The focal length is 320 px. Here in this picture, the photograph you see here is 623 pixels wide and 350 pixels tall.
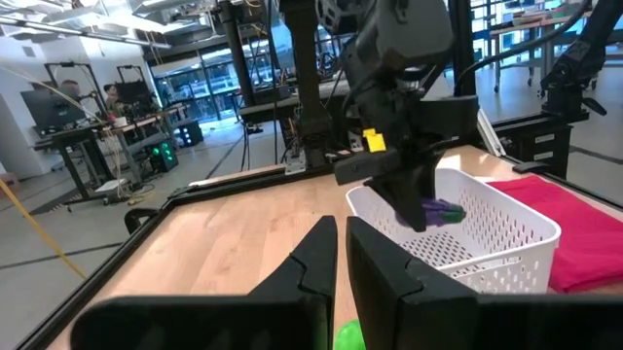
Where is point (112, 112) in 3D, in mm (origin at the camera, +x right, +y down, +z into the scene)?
(-2595, -849, 4020)

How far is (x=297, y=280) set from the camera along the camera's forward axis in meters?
0.06

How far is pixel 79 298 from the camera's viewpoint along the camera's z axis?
44.8 cm

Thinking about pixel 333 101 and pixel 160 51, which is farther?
pixel 160 51

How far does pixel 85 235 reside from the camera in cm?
308.1

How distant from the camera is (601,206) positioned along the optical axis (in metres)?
0.40

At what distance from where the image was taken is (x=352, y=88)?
329 millimetres

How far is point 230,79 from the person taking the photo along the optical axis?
15.718 ft

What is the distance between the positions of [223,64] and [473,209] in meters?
4.93

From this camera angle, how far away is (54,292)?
2191 millimetres

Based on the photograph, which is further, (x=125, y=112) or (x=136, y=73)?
(x=136, y=73)

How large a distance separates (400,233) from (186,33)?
5203 mm

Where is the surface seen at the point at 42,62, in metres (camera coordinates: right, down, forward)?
(-3.719, -1.582, 4.268)

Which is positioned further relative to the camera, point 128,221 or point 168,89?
point 168,89

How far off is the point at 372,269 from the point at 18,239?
4.66 meters

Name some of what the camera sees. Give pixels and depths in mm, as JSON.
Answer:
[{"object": "container", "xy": [496, 228], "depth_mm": 335}]

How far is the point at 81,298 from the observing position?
0.45 meters

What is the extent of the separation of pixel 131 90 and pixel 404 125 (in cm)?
484.1
